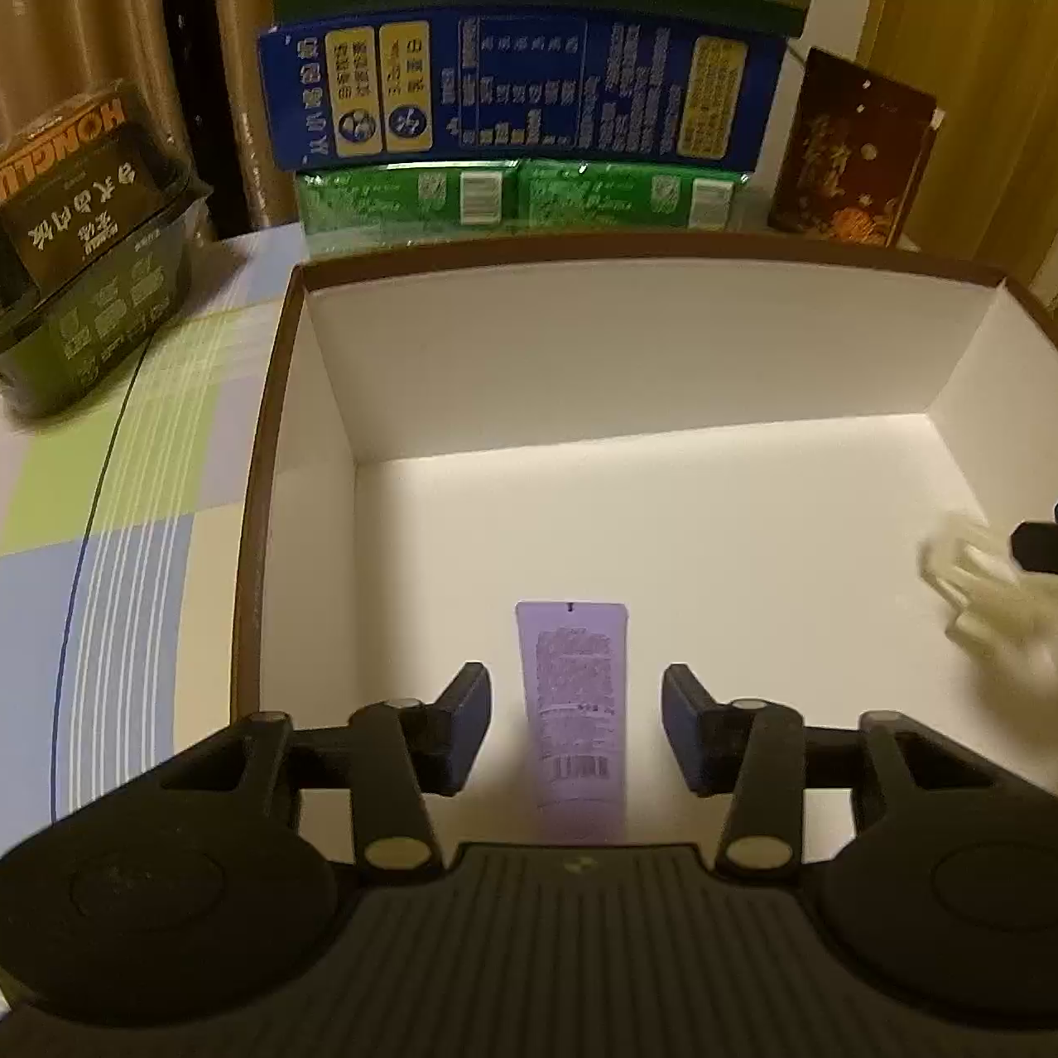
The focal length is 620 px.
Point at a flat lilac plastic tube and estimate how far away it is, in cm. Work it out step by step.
Pixel: (573, 704)
Endpoints: (529, 721), (624, 721)
Apparent size = 624 - 529 = 95 px
Real size ≈ 3.6 cm
Depth = focal length × real size / apparent size = 620 × 3.6 / 95 = 23.5 cm
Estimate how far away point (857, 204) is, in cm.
39.4
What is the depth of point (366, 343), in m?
0.230
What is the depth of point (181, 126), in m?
0.830
